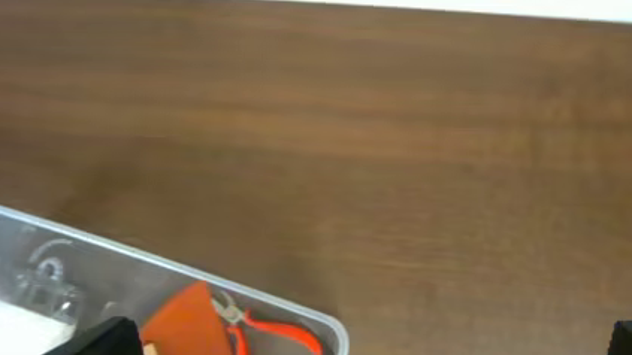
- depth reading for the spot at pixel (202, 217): 446 mm
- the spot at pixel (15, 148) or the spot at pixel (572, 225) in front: the spot at pixel (572, 225)
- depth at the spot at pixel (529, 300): 391 mm
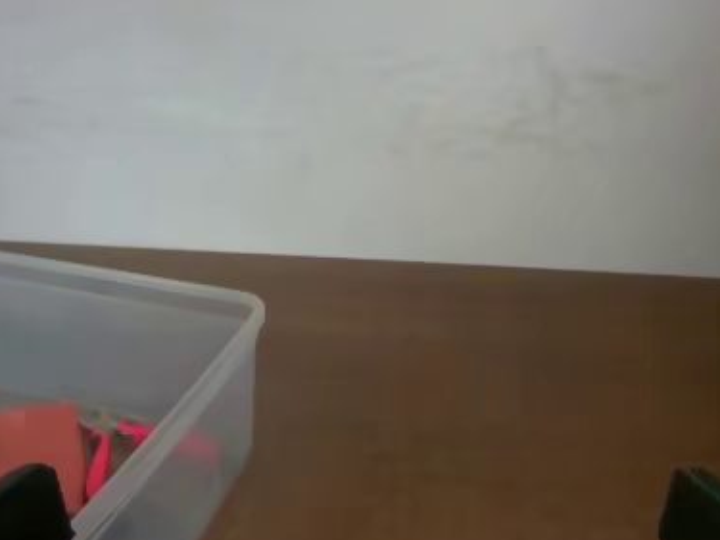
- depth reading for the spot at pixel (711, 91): 542 mm
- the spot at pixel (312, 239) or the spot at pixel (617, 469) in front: the spot at pixel (617, 469)
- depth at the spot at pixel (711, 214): 595 mm
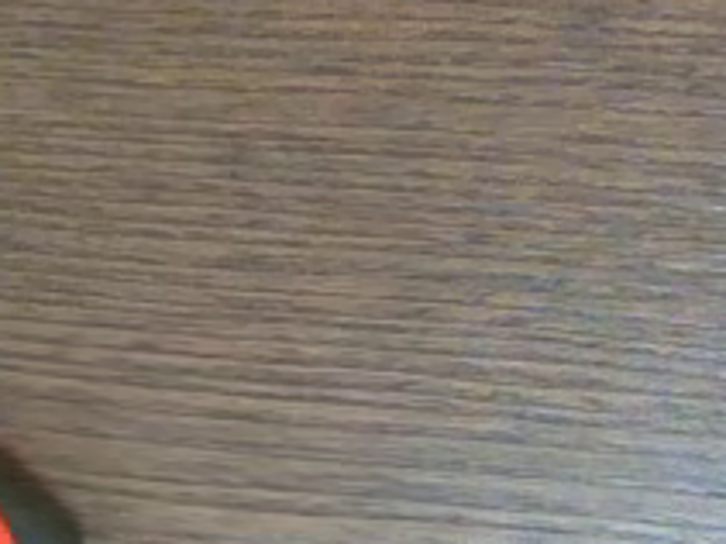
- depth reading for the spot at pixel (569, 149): 187 mm
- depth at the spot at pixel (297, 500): 199 mm
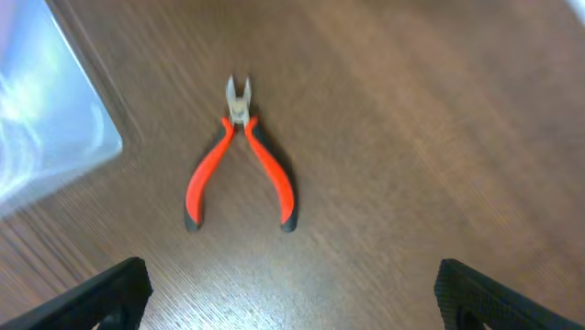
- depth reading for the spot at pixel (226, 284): 224 mm
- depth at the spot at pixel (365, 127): 212 mm
